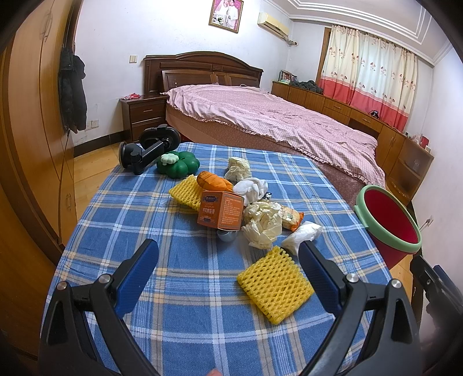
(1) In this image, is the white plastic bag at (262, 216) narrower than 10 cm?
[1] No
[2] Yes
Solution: 2
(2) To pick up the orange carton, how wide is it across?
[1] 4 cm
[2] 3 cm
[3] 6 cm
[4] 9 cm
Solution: 3
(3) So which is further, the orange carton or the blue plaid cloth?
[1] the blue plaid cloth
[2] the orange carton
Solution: 2
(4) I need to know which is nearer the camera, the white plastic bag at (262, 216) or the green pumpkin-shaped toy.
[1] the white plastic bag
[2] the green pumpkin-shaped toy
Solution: 1
